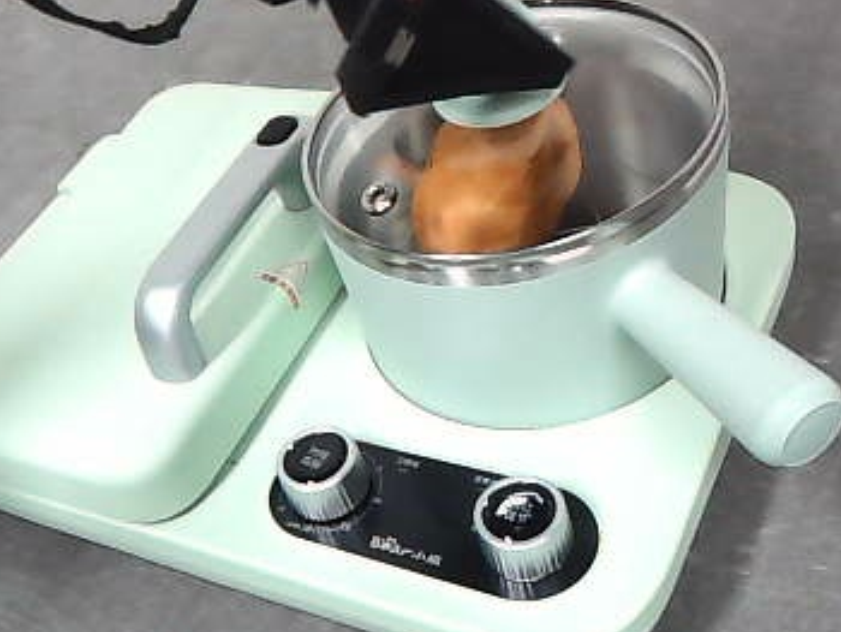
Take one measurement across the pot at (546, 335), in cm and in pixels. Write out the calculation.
Physical size ≈ 14.3 cm
Edge pixels: (367, 342), (724, 211)
Size in pixels = √((724 − 367)² + (342 − 211)²) = 380 px
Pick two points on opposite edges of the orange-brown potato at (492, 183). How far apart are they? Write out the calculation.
Physical size ≈ 6.9 cm
Edge pixels: (413, 199), (581, 166)
Size in pixels = √((581 − 413)² + (199 − 166)²) = 171 px
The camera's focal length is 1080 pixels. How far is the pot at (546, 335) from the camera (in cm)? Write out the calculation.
Depth = focal length × physical size / size in pixels = 1080 × 14.3 / 380 = 40.6 cm
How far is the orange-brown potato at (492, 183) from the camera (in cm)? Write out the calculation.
Depth = focal length × physical size / size in pixels = 1080 × 6.9 / 171 = 43.6 cm
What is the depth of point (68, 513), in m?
0.468
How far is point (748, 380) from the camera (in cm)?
33.4
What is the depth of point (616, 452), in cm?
41.2
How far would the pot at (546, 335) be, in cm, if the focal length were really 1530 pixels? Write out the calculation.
Depth = focal length × physical size / size in pixels = 1530 × 14.3 / 380 = 57.6 cm
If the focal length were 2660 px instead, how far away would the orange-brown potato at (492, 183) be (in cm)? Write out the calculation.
Depth = focal length × physical size / size in pixels = 2660 × 6.9 / 171 = 107.3 cm
